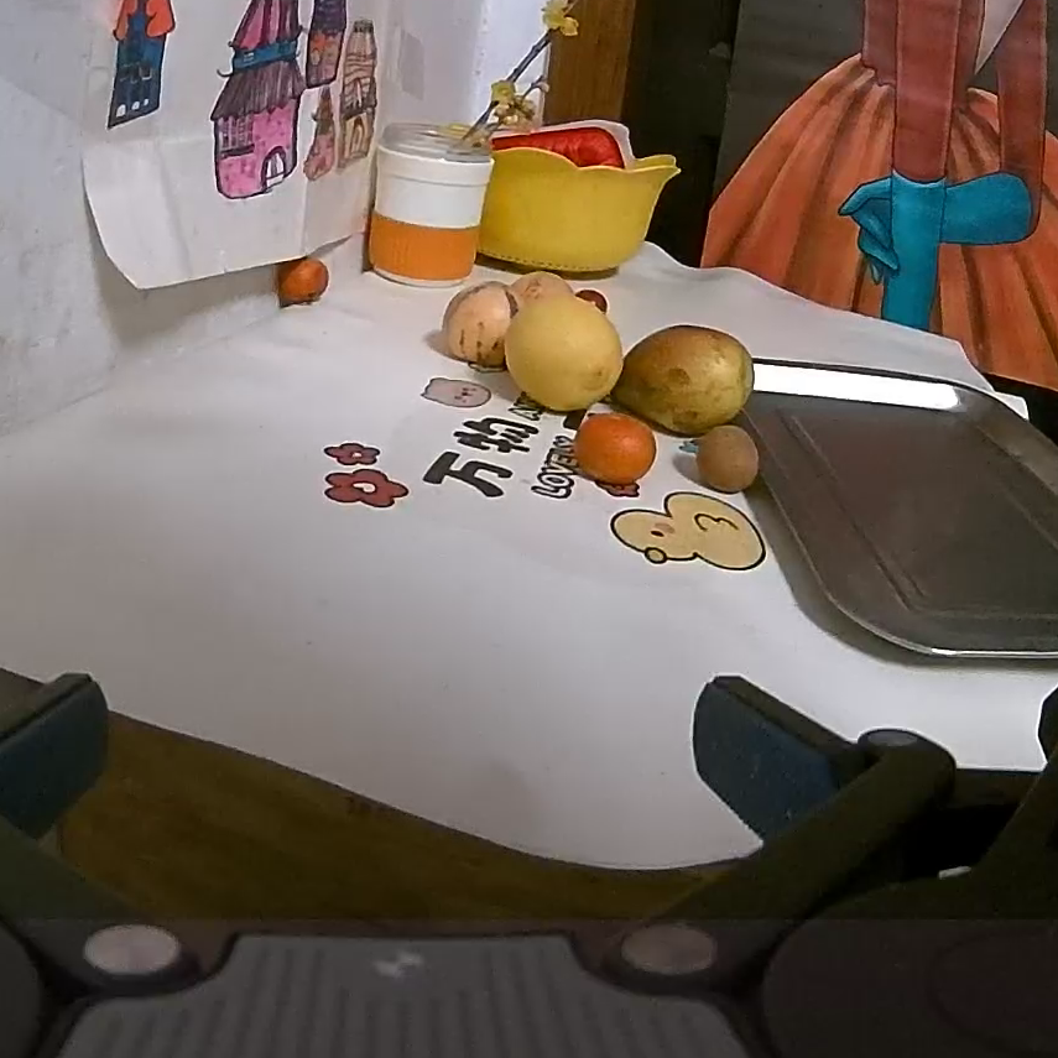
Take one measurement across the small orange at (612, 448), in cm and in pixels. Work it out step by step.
Actual span ≈ 3.4 cm
Edge pixels: (573, 448), (656, 448)
Span in the image = 656 − 573 = 83 px
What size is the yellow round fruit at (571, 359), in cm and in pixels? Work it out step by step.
Actual span ≈ 5.4 cm
Edge pixels: (516, 318), (609, 388)
Span in the image = √((609 − 516)² + (388 − 318)²) = 116 px
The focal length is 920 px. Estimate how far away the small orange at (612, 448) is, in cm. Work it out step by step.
Depth = focal length × actual span ÷ span in the image = 920 × 3.4 ÷ 83 = 37.7 cm
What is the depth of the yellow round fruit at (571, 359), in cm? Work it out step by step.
Depth = focal length × actual span ÷ span in the image = 920 × 5.4 ÷ 116 = 42.8 cm
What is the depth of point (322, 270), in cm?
54.0
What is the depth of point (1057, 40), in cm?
79.5
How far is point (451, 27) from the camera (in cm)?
73.1
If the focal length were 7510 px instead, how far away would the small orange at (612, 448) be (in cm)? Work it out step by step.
Depth = focal length × actual span ÷ span in the image = 7510 × 3.4 ÷ 83 = 307.6 cm
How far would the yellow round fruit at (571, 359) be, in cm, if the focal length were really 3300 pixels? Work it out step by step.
Depth = focal length × actual span ÷ span in the image = 3300 × 5.4 ÷ 116 = 153.6 cm
